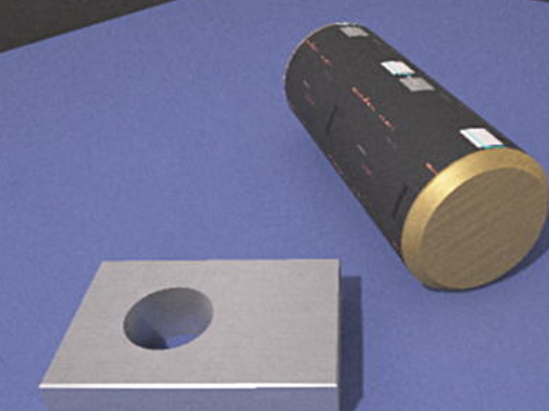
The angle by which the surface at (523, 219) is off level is 90°.
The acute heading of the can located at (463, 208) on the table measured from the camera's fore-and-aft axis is 13°.
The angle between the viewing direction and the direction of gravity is 56°.
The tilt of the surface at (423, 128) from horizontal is 19°.
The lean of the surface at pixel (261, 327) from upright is 90°.
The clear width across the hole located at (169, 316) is 25 millimetres.
